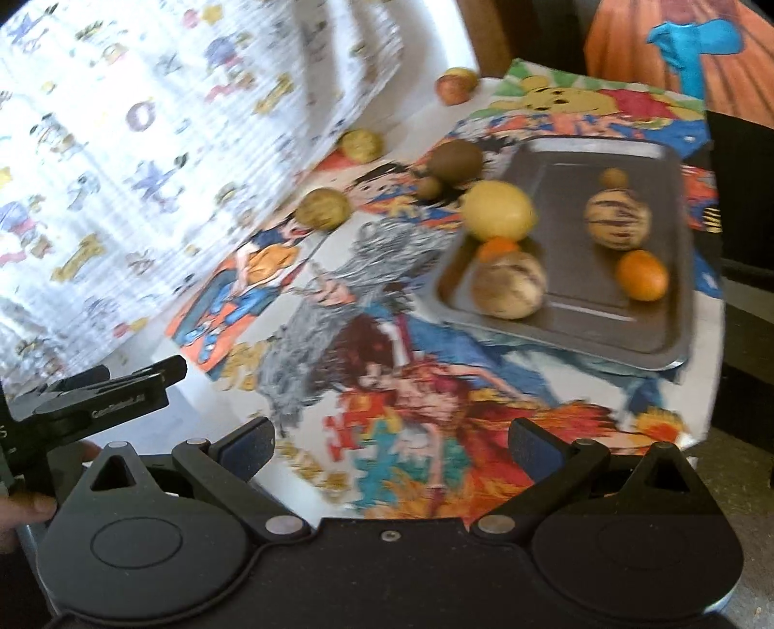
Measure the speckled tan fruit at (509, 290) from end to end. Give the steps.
Actual size ≈ 4.3 cm
Opposite edges: (498, 257), (520, 318)
Size in pixels = sqrt((520 - 498)^2 + (318 - 257)^2) = 65 px
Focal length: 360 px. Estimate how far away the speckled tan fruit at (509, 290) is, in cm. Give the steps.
Distance from the camera = focal length * actual size / size in pixels = 360 * 4.3 / 65 = 23.8 cm
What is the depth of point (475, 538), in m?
0.053
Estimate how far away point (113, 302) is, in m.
0.330
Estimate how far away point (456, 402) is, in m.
0.228
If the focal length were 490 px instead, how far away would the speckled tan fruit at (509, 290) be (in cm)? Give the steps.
Distance from the camera = focal length * actual size / size in pixels = 490 * 4.3 / 65 = 32.4 cm
